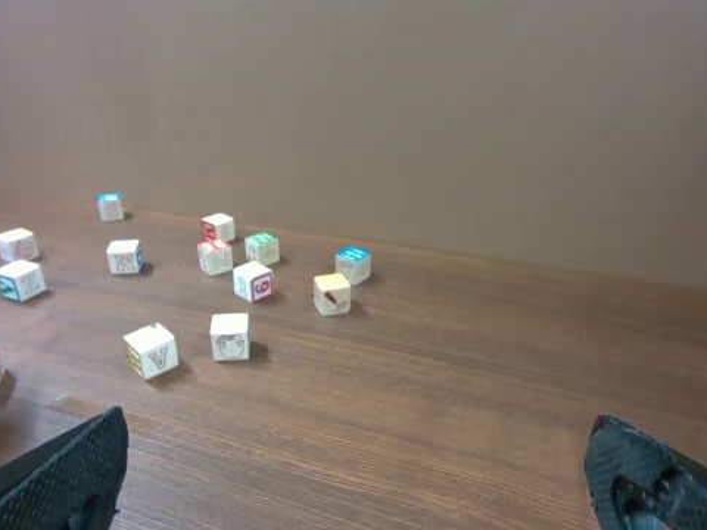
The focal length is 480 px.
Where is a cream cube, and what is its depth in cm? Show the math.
Pixel: (150, 340)
Edge pixels: (128, 360), (174, 341)
Apparent span = √((174 - 128)² + (360 - 341)²) = 50 px
Actual span ≈ 4.0 cm
Distance from the camera = focal length · actual span / apparent span = 480 · 4.0 / 50 = 38.4 cm
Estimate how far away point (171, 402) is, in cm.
36.2
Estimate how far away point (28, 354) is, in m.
0.407
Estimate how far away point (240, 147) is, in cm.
65.4
